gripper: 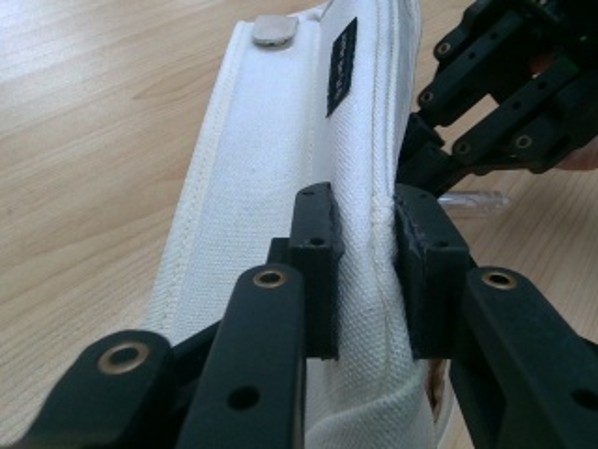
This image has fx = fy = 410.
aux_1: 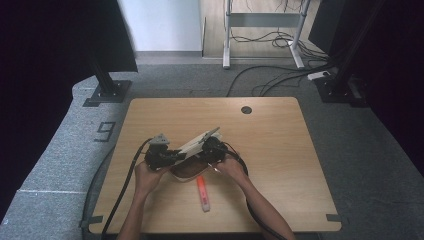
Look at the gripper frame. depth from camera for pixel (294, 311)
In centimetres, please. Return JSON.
{"answer_cm": 6.9}
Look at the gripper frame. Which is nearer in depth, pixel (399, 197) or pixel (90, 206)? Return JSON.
{"answer": "pixel (399, 197)"}
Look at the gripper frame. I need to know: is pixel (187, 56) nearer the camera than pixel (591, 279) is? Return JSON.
{"answer": false}
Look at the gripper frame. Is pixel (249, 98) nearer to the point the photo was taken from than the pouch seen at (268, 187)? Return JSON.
{"answer": false}
